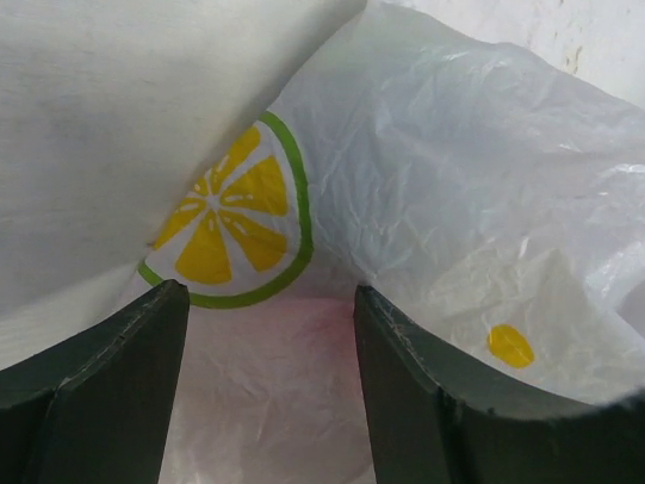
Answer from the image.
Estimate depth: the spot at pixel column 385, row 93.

Maybe 0.143m.

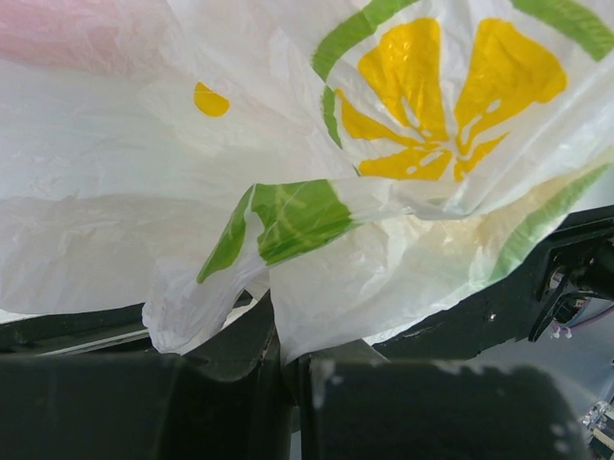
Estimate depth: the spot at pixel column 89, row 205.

Maybe 0.215m.

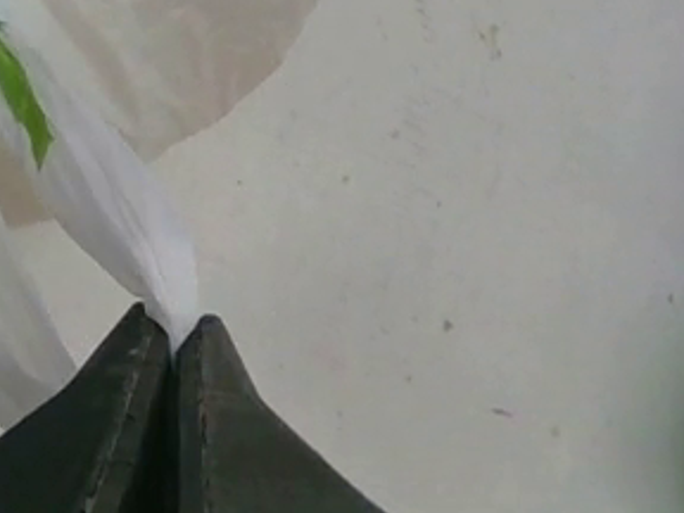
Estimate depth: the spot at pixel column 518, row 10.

Maybe 0.476m.

